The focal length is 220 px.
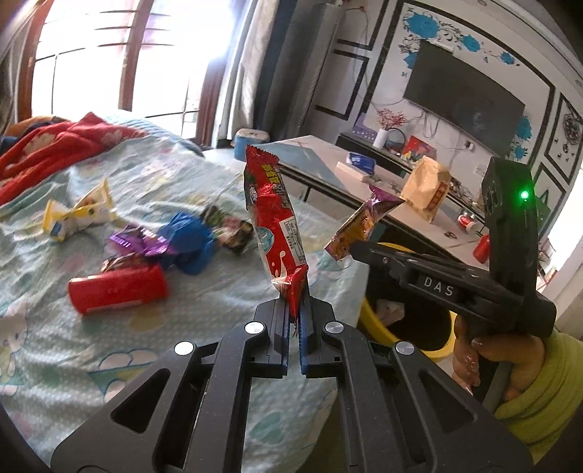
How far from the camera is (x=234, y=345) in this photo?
0.224ft

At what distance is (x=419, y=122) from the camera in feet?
5.96

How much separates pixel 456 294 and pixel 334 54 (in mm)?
2765

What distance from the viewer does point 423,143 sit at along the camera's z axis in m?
1.88

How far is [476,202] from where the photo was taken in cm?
173.1

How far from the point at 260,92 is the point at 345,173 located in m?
1.38

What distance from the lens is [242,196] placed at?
0.35 meters

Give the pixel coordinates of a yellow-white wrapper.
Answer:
(78, 215)

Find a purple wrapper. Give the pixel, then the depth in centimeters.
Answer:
(140, 246), 17.0 centimeters

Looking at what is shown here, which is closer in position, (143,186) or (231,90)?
(143,186)

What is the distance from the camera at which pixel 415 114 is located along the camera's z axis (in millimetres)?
1805

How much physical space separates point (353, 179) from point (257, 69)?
136.6cm

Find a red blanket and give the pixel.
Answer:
[55,146]

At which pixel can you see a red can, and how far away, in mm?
(118, 289), 140 mm

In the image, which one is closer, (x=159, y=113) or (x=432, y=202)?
(x=432, y=202)

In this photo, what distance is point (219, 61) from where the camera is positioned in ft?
4.87

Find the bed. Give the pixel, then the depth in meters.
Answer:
(153,204), 0.272 meters

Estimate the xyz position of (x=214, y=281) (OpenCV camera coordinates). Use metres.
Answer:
(-0.077, 0.050, 0.210)

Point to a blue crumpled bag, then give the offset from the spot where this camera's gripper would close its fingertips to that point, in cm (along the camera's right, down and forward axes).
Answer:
[191,242], offset (-9.8, -2.4, 7.6)

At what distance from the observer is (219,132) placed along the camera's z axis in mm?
1903

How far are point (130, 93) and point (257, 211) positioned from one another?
5.678 feet

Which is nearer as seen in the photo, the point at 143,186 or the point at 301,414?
the point at 301,414

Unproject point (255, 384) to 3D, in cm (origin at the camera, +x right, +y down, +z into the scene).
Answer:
(-2.8, 11.8, 14.2)
